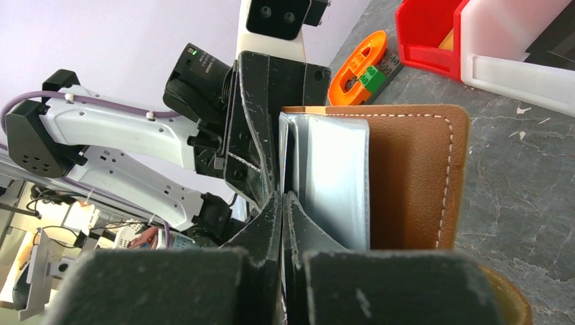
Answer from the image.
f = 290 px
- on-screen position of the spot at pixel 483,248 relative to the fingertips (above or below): below
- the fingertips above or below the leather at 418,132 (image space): below
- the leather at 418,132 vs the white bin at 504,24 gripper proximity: leather
